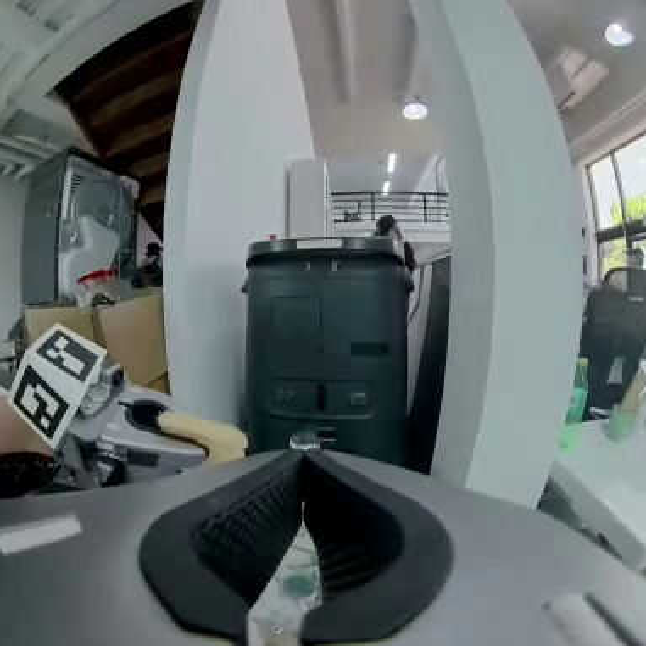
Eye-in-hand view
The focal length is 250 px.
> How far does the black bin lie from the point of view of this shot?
It's 77.0 cm away.
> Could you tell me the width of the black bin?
roughly 52.2 cm
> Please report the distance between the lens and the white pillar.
37.6 cm or so.
